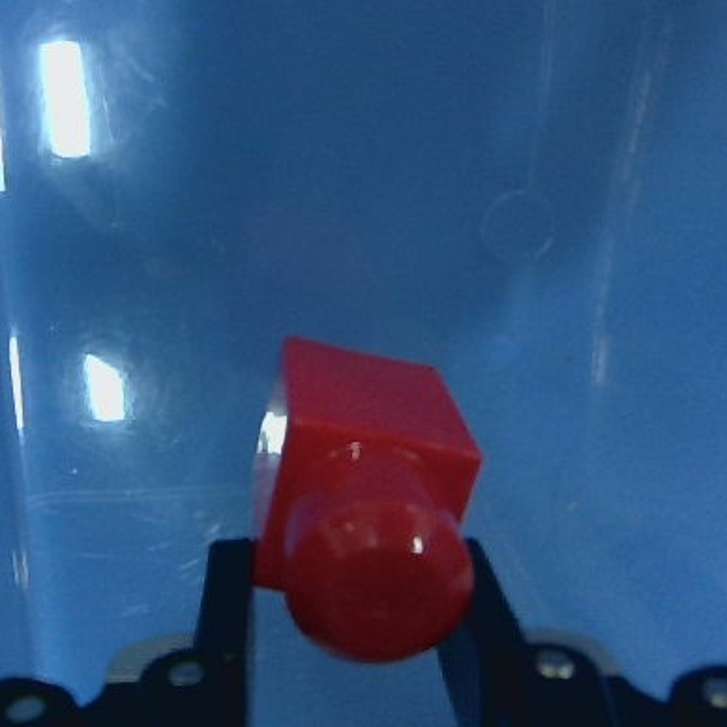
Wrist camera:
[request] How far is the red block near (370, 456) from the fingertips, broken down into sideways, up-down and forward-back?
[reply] 0.00 meters right / 0.03 meters up / 0.01 meters back
